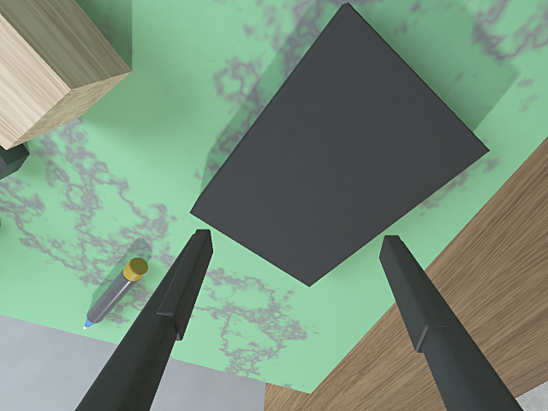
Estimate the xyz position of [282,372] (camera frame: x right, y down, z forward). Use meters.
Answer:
(0.010, 0.210, 0.362)

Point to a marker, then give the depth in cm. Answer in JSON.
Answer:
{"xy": [116, 291], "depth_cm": 27.2}

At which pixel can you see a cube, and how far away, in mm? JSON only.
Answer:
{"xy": [50, 67], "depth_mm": 128}

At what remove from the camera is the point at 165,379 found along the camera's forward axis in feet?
1.903

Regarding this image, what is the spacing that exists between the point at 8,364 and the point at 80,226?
48.5 cm

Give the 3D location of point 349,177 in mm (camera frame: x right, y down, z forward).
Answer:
(48, -18, 181)

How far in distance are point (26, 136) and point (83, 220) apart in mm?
113

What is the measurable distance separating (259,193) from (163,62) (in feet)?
0.330

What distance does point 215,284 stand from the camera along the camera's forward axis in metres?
0.282

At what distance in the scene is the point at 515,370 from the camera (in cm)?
156.2

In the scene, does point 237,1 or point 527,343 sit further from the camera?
point 527,343

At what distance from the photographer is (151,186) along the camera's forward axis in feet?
0.741

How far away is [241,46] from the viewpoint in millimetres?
168

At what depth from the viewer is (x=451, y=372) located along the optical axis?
6.8cm

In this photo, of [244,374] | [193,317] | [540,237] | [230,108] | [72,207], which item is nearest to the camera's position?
[230,108]

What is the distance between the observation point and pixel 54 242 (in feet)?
0.879

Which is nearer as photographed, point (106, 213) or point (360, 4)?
point (360, 4)

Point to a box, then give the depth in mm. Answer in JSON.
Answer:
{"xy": [336, 154], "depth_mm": 174}

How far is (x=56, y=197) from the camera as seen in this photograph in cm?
23.9

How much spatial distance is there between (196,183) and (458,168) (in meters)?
0.178
